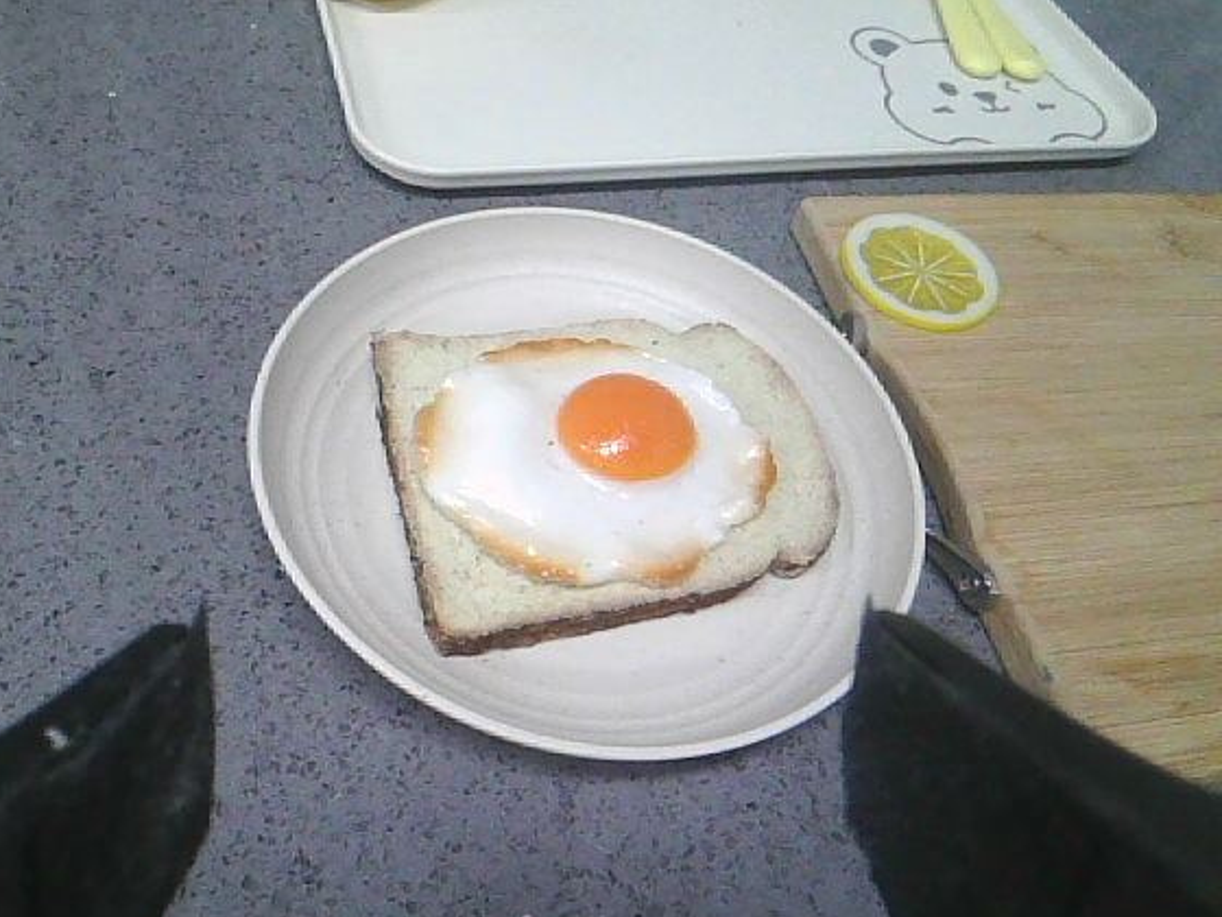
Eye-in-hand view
For grasp planning, which is the physically smaller object: the bread or the round white plate seen at <714, 680>? -> bread
When the round white plate seen at <714, 680> is moved to the bread, does it go right or left in the photo? -> left
To end up at the tray seen at <540, 70>, does the round white plate seen at <714, 680> have to move farther from the camera or closer to it? -> farther
Picture-wise, does getting the tray seen at <540, 70> to the round white plate seen at <714, 680> require moving it down or up? -> down
